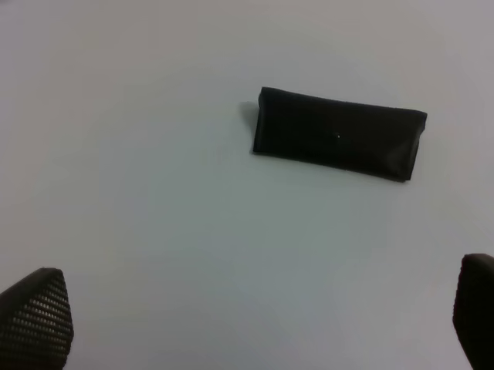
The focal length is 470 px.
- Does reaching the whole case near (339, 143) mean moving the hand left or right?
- Right.
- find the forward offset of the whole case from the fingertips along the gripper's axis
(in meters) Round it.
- 0.35 m.
